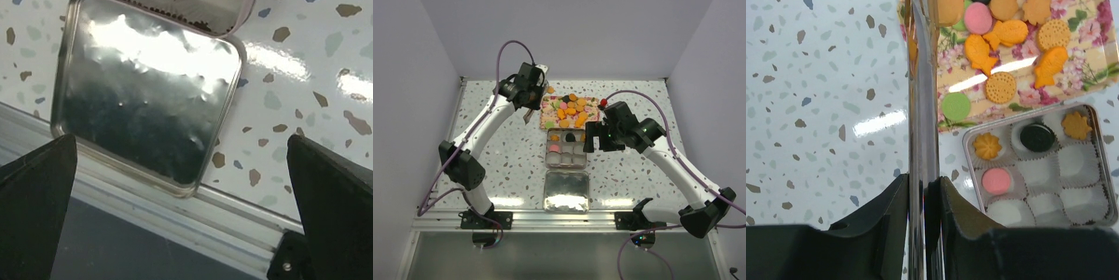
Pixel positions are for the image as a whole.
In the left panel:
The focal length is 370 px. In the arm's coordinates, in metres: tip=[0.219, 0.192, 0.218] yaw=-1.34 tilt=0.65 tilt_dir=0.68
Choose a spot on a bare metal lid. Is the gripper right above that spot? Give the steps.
Bare metal lid: pixel (149, 95)
Going straight down, the gripper lands at: (255, 55)
Gap right in the image ≈ -0.107 m
Gap up in the image ≈ -0.048 m
Image right, in the arm's axes = (cos(yaw), sin(yaw)) = (cos(-1.34), sin(-1.34)) = (0.229, -0.973)
Image up, in the arm's axes = (-sin(yaw), cos(yaw)) = (0.973, 0.229)
Move = gap right * image right + gap up * image up = -0.107 * (0.229, -0.973) + (-0.048) * (0.973, 0.229) = (-0.071, 0.093) m
Goal = tip + move = (0.219, 0.192) + (-0.071, 0.093) = (0.148, 0.285) m
Length of the move = sqrt((-0.071)^2 + 0.093^2) = 0.117 m
Lined up (within 0.02 m)? 0.117 >= 0.02, so no
